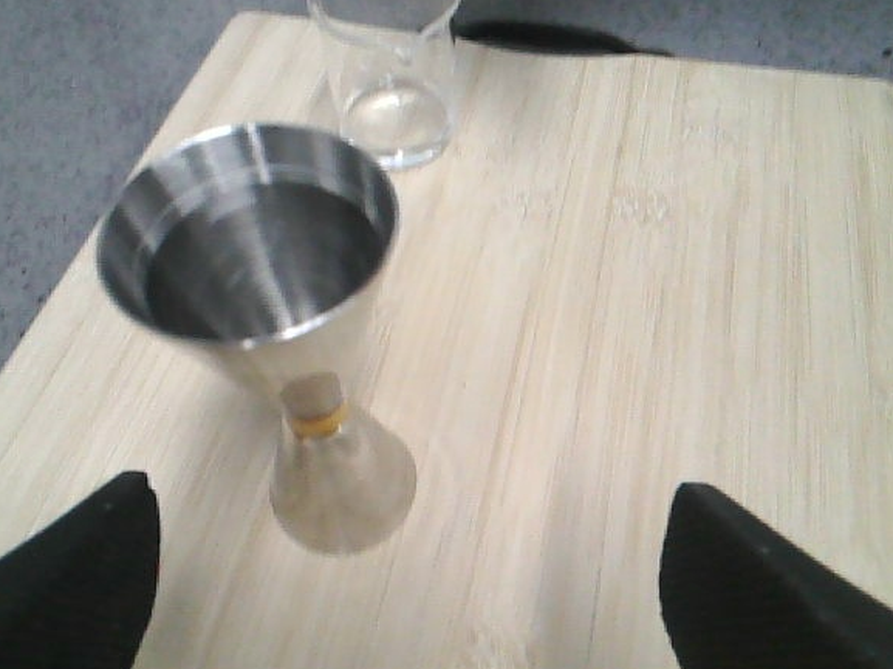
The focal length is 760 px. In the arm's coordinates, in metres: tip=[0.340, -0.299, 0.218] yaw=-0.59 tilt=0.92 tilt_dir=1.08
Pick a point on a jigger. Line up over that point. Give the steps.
Jigger: at (246, 245)
Spot straight below the gripper: (448, 634)
Error right in the picture ≈ -0.031 m
Error up in the picture ≈ 0.050 m
Picture right, in the arm's axes = (cos(yaw), sin(yaw)) = (cos(-0.59), sin(-0.59)) = (0.831, -0.556)
Picture up, in the arm's axes = (-sin(yaw), cos(yaw)) = (0.556, 0.831)
Move = error right × picture right + error up × picture up = -0.031 × (0.831, -0.556) + 0.050 × (0.556, 0.831) = (0.002, 0.059) m
Target = tip + move = (0.340, -0.299) + (0.002, 0.059) = (0.342, -0.240) m
Distance to move = √(0.002² + 0.059²) = 0.059 m
Lined up before the move (within 0.02 m)? 0.059 ≥ 0.02, so no
